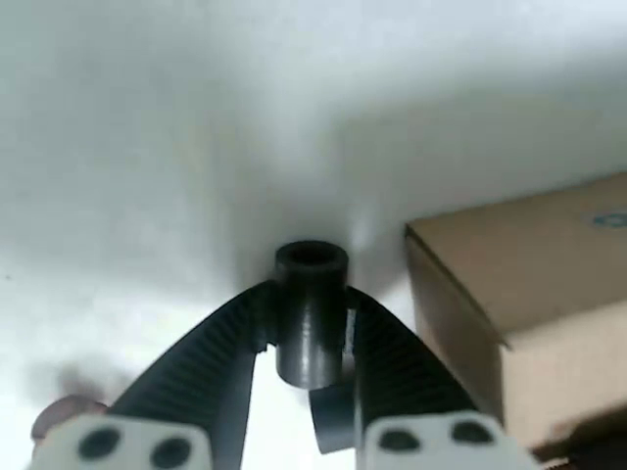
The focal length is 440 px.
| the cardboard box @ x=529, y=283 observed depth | 107 millimeters |
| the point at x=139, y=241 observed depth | 135 millimeters |
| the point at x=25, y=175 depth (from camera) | 125 millimeters |
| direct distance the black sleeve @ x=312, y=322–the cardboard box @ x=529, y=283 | 55 millimeters |
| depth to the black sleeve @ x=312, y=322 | 119 millimeters |
